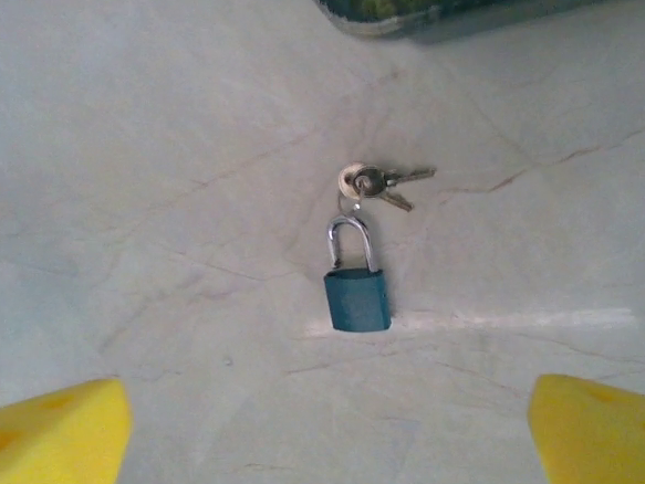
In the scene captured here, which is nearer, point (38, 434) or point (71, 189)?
point (38, 434)

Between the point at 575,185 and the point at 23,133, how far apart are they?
0.259 metres

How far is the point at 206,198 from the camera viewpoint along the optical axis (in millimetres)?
198

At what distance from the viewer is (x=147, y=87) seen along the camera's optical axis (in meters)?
0.190

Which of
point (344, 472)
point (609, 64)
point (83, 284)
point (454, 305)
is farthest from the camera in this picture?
point (83, 284)

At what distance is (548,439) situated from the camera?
8.8 centimetres

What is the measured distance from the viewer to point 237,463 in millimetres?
253

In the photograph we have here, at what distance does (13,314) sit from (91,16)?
20.3cm

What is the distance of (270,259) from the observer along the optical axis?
197mm

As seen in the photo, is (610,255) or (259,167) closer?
(610,255)

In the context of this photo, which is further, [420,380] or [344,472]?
[344,472]

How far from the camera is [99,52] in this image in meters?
0.193

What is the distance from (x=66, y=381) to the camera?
288 millimetres

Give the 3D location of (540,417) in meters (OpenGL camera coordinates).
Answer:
(0.046, -0.037, -0.091)

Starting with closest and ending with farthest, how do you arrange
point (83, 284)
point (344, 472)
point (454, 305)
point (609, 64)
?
point (609, 64) < point (454, 305) < point (344, 472) < point (83, 284)

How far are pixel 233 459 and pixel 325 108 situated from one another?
20.4 cm

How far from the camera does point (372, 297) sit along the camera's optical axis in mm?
174

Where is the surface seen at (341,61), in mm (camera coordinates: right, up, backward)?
(7, 66, -157)

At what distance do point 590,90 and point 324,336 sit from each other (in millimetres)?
139

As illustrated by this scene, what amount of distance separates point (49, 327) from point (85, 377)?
0.039 m

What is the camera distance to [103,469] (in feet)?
0.279

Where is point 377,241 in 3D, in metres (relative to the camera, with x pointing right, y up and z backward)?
(0.022, 0.000, -0.175)

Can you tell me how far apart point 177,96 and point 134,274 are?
100 mm
